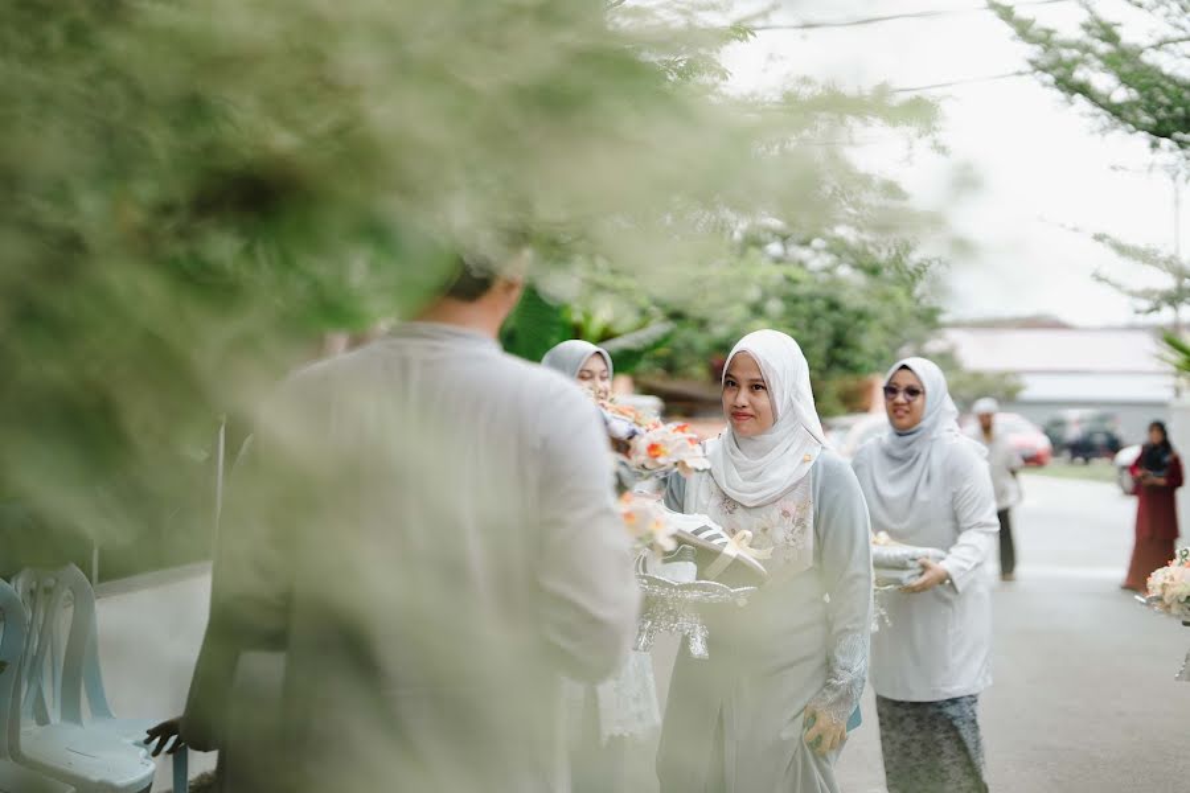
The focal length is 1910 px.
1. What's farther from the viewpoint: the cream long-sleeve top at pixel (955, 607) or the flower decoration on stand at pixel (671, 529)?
The cream long-sleeve top.
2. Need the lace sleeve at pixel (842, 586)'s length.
0.55 meters.
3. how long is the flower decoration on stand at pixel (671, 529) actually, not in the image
0.53 meters.
